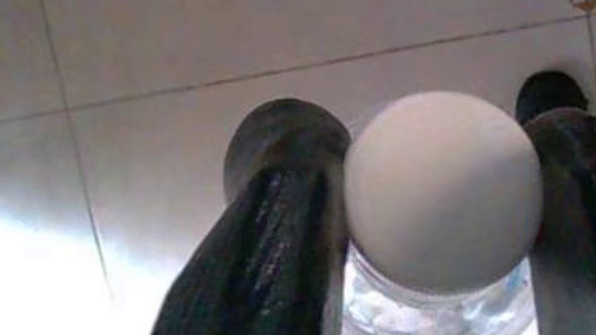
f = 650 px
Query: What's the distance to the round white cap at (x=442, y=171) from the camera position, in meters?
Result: 0.085 m
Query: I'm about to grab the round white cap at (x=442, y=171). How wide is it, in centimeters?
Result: 2.6 cm
